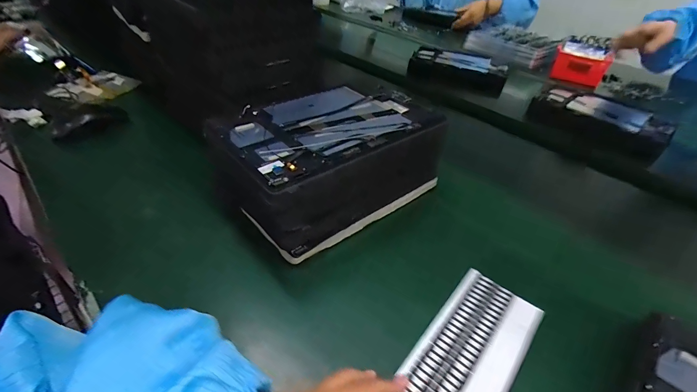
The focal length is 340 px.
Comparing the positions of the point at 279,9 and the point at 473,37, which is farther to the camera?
the point at 473,37

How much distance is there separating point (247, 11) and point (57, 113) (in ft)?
1.234

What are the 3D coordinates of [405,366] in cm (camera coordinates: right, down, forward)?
(4.9, 14.6, 28.7)

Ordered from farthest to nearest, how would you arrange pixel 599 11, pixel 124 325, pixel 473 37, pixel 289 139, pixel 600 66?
pixel 599 11, pixel 473 37, pixel 600 66, pixel 289 139, pixel 124 325

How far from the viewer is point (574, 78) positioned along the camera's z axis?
83.8 centimetres

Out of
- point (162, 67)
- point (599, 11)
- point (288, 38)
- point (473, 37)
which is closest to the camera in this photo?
point (288, 38)

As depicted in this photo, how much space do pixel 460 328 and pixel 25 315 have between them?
0.344 meters

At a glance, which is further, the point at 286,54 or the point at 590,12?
the point at 590,12

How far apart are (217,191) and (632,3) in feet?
5.584

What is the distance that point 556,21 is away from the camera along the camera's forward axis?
4.670 ft

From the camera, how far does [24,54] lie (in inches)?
24.92

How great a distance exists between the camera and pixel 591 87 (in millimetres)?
855

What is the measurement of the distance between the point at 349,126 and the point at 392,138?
0.052 metres

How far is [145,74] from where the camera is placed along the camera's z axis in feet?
1.959

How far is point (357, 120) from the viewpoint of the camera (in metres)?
0.389

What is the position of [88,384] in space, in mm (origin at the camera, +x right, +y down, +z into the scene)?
(-156, 113, 202)

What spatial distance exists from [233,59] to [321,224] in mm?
225

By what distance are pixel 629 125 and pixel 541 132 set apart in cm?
15.2

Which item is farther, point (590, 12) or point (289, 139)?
point (590, 12)

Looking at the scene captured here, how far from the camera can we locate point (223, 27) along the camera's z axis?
37.3 cm

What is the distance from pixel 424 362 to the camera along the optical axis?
0.950 feet

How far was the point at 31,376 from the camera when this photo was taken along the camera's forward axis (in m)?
0.189

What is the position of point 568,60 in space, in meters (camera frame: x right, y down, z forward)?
(0.547, -0.336, 0.832)
